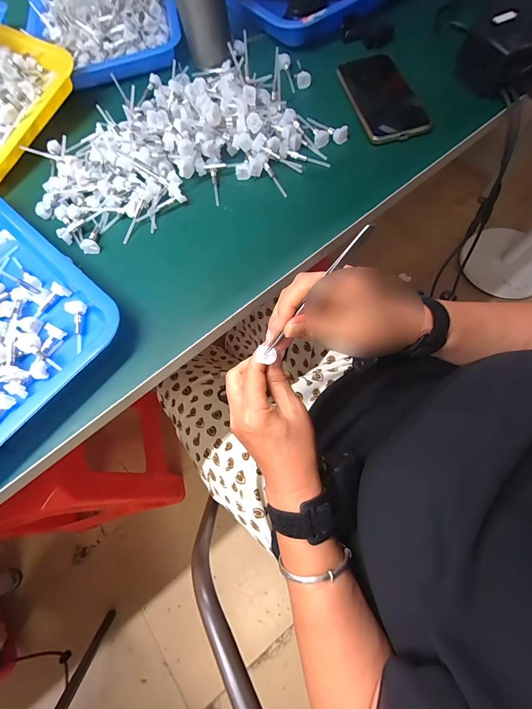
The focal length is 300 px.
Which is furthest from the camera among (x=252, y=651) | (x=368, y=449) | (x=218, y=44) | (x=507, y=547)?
(x=252, y=651)

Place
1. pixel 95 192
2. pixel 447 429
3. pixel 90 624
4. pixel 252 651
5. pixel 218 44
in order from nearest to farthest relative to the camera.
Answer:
pixel 447 429 → pixel 95 192 → pixel 218 44 → pixel 252 651 → pixel 90 624

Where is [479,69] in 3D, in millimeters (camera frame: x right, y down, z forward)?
(259, -346, 362)

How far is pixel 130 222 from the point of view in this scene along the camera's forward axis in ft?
1.207

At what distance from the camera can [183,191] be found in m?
0.381

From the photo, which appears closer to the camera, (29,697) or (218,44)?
(218,44)

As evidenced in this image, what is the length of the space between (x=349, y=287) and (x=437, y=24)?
0.475m

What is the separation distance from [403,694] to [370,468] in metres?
0.144

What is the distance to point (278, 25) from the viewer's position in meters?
0.421

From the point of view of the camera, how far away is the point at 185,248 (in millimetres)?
357

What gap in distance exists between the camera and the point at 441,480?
22.1 centimetres

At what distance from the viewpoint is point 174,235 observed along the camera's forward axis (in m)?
0.362

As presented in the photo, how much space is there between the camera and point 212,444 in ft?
1.579

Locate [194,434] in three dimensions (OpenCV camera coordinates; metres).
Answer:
(-0.121, 0.136, 0.505)

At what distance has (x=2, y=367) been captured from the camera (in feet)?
0.967

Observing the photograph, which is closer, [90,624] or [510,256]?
[90,624]

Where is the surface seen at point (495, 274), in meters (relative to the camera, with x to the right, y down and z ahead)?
(0.794, -0.275, 1.033)

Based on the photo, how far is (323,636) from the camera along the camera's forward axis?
0.786 ft

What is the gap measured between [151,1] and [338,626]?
86.4 centimetres

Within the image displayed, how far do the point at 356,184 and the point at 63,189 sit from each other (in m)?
0.362

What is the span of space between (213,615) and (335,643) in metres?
0.168

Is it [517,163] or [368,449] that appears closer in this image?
[368,449]

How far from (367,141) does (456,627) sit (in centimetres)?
47.2
